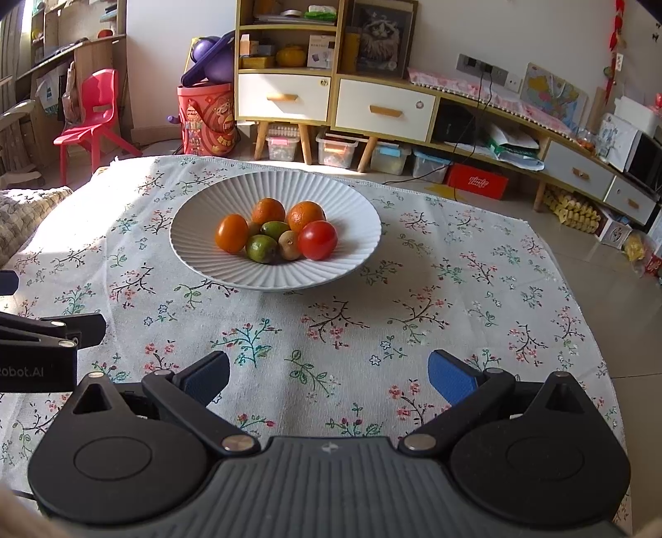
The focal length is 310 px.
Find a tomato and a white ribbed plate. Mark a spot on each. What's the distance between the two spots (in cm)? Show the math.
Tomato: pixel (318, 238), depth: about 27.1 cm
White ribbed plate: pixel (357, 223), depth: about 32.0 cm
Offset across the image: about 4.5 cm
Depth offset = 32.0 - 27.1 = 4.9 cm
Total distance = sqrt(offset across the image^2 + depth offset^2) = sqrt(4.5^2 + 4.9^2) = 6.7 cm
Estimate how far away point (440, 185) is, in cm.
125.5
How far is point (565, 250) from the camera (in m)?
1.086
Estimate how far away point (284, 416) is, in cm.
19.9
